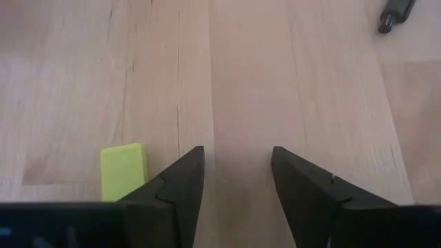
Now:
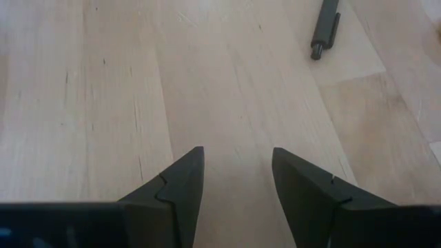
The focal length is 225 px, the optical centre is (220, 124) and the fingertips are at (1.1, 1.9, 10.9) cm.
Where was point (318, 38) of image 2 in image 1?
[391, 8]
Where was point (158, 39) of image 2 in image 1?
out of view
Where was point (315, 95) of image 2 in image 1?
[375, 72]
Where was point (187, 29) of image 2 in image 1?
out of view
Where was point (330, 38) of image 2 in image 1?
[406, 9]
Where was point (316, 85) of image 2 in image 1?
[378, 62]
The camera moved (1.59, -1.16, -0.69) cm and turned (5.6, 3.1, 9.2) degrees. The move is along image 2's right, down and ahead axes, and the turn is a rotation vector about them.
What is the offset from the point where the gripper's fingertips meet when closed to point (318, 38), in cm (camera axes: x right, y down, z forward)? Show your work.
Same point in image 1: (391, 8)
Lens distortion: small
Without the rotation = (391, 8) rotated by (-5.6, -3.1, -9.2) degrees = (348, 16)
Disparity in x = 348 - 318 = 30 px
Pixels from centre = 348 - 220 = 128 px
Depth = (focal length × move right - pixels from centre × move ahead) / disparity = (225 × 1.59 - 128 × (-0.69)) / 30 = (357.75 - (-88.32)) / 30 = 446.07 / 30 = 14.9 cm
Right of the camera = (x - centre x) × depth / focal length = (318 - 220) × 14.9 / 225 = 6.5 cm
Down from the camera = (y - centre y) × depth / focal length = (38 - 124) × 14.9 / 225 = -5.7 cm
Offset = (right, down, depth) - fingertips = (6.5, -5.7, 14.9) - (1.1, 1.9, 10.9) = (5.4, -7.6, 4.0) cm
Between the fingers? no
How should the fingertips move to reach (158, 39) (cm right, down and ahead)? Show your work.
Same point in image 1: out of view, so can't triangulate
Depth ≈ 15.0 cm
Right of the camera = (x - centre x) × depth / focal length = (158 - 220) × 15.0 / 225 = -4.1 cm
Down from the camera = (y - centre y) × depth / focal length = (39 - 124) × 15.0 / 225 = -5.7 cm
Offset = (right, down, depth) - fingertips = (-4.1, -5.7, 15.0) - (1.1, 1.9, 10.9) = (-5.2, -7.6, 4.1) cm
Between the fingers? no
